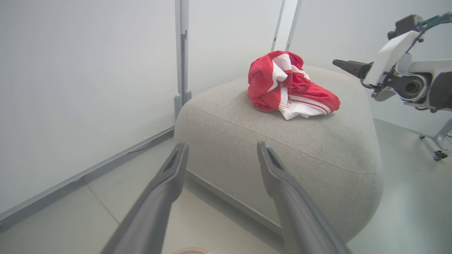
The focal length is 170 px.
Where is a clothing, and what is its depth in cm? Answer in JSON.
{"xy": [283, 91], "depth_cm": 42.9}
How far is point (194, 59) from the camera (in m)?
0.852
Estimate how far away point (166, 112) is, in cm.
82.6
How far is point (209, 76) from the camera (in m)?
1.004
